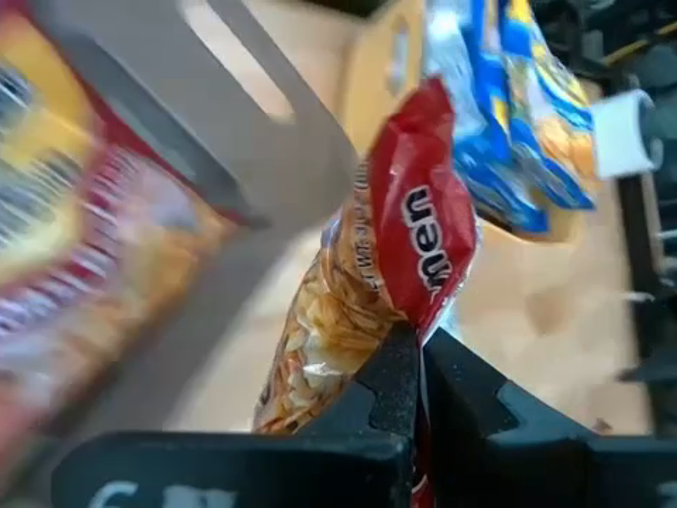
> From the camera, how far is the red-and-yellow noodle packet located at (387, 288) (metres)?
Around 0.105 metres
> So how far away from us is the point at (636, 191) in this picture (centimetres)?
Around 64.8 centimetres
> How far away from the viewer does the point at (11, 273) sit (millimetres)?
Around 185 millimetres
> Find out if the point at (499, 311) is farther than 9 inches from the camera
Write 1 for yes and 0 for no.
1
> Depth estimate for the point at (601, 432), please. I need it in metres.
Around 0.535 metres
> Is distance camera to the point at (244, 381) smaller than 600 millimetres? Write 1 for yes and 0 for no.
1
